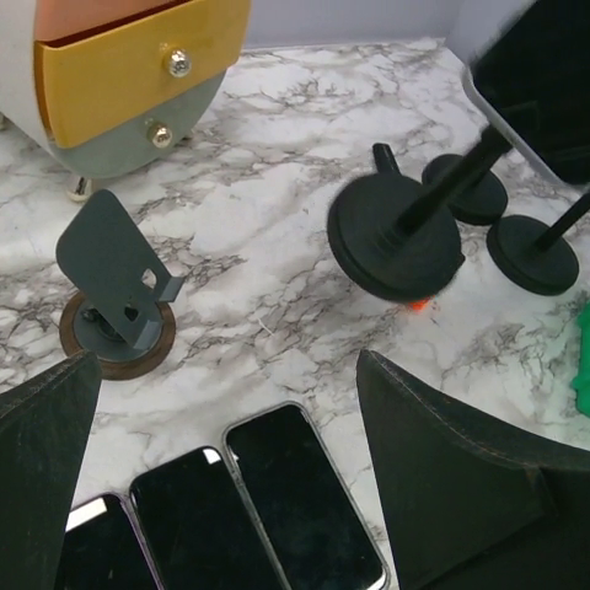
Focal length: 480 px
fingertip plane to the phone near (312, 523) (mm): 19
lateral correction for the small stand near (121, 320): left
the phone near (312, 523) lateral offset from jaws (mm): right 52
the brown disc near (113, 371) sideways distance from gripper (mm): left 100
the brown disc near (113, 371) forward offset from the fingertips along the gripper's axis (mm): 120
forward reach from the jaw tips to the small stand near (121, 320) (mm): 120
